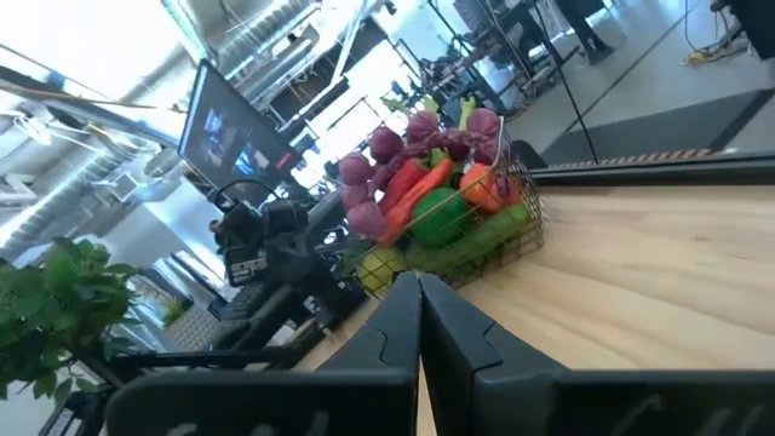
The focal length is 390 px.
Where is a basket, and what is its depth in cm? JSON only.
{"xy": [499, 234], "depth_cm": 47.7}
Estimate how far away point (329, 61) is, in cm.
496.3
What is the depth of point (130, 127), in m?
3.795
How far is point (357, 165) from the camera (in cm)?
53.8
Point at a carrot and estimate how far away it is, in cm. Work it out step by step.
Pixel: (396, 218)
Edges: (379, 241), (447, 159)
Apparent size = √((447 − 379)² + (241 − 159)²) = 107 px
Actual size ≈ 14.2 cm
Distance from the camera = focal length × actual size ÷ apparent size = 390 × 14.2 ÷ 107 = 51.8 cm
